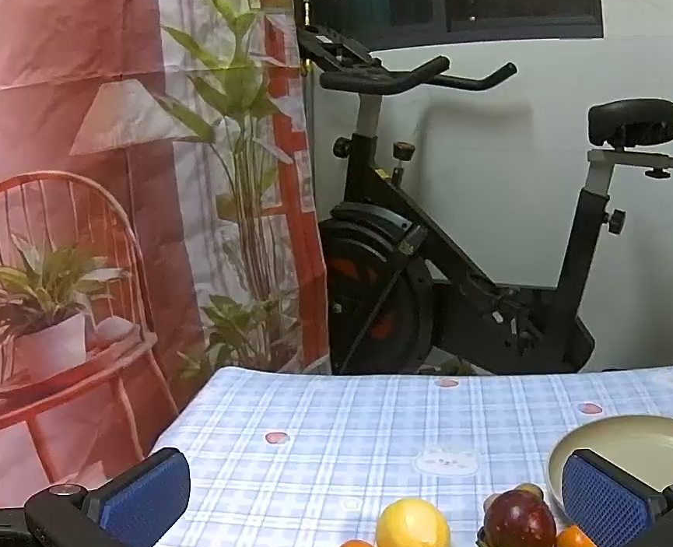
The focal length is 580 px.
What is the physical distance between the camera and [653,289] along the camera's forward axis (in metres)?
1.304

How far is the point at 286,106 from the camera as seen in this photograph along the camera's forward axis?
4.100 ft

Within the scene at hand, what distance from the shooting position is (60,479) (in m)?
0.878

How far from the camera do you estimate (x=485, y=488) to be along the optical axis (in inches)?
18.80

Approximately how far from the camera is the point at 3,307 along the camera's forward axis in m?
0.791

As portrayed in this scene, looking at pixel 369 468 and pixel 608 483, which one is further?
pixel 369 468

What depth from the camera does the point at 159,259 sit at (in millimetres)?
1036

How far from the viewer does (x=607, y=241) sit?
52.95 inches

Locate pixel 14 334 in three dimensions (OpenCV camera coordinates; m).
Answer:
(-0.506, 0.086, 0.809)

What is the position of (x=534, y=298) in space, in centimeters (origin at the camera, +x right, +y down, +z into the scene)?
(43.2, 5.1, 122.5)

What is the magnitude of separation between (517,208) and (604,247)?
0.821 ft

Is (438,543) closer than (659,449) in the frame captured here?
Yes

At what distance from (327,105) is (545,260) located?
30.51 inches

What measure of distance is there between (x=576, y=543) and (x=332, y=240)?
3.749 ft

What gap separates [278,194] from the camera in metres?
1.261

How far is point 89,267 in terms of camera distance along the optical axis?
3.003ft

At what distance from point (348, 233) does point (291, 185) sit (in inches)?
8.46

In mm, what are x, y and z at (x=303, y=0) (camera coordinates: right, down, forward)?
(-116, -864, 1700)

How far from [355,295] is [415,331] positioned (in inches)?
6.93

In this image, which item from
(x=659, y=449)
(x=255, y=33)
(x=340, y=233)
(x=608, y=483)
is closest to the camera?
(x=608, y=483)

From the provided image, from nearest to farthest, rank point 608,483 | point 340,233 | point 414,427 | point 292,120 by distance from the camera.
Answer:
point 608,483, point 414,427, point 292,120, point 340,233

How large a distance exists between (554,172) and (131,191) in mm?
996

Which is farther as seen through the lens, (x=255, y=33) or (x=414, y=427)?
(x=255, y=33)
